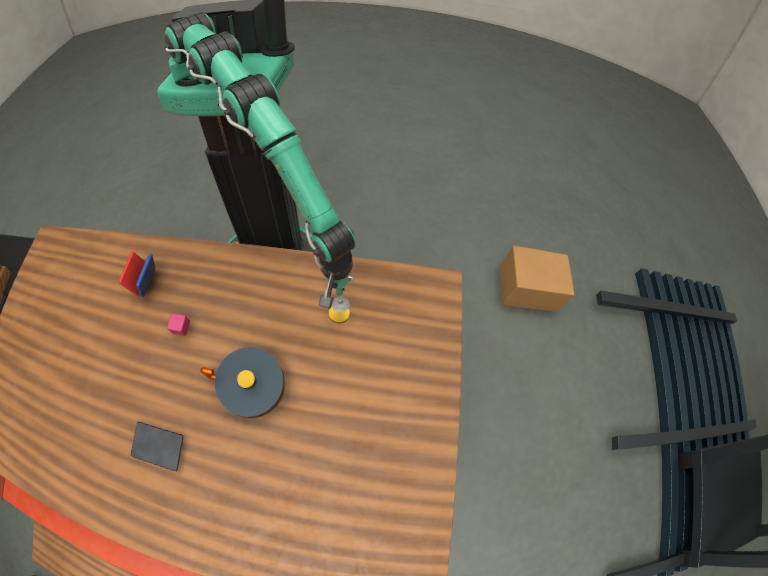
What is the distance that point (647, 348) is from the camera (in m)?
1.917

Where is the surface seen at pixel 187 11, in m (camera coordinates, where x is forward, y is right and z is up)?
(0.696, -0.526, 0.741)

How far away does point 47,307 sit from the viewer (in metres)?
0.905

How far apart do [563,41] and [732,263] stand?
3723mm

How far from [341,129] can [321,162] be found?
389 mm

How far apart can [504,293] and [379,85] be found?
2139 millimetres

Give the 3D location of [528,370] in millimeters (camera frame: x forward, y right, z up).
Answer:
(1804, 757, -432)

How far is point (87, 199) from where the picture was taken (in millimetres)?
2099

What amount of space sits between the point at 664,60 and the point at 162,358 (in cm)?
673.6

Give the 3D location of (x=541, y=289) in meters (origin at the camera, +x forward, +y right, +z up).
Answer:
(1.785, 0.810, -0.008)

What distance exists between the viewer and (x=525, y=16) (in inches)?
150.04

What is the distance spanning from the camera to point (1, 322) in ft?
2.779

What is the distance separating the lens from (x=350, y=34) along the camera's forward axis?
11.163 ft

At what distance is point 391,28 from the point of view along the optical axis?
356.2cm

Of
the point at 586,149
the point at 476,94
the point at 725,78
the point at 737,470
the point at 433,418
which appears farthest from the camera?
the point at 725,78

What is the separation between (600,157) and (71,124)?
5117 mm

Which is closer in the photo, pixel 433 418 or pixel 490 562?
pixel 433 418

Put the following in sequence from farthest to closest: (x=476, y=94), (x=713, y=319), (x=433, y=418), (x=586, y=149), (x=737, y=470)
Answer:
(x=476, y=94)
(x=586, y=149)
(x=713, y=319)
(x=737, y=470)
(x=433, y=418)

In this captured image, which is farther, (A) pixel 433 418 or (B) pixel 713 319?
(B) pixel 713 319

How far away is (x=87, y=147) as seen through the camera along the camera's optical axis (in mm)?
2368

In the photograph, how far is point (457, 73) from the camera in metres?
3.132

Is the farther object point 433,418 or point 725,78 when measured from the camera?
point 725,78

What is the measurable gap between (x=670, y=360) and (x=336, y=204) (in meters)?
2.359
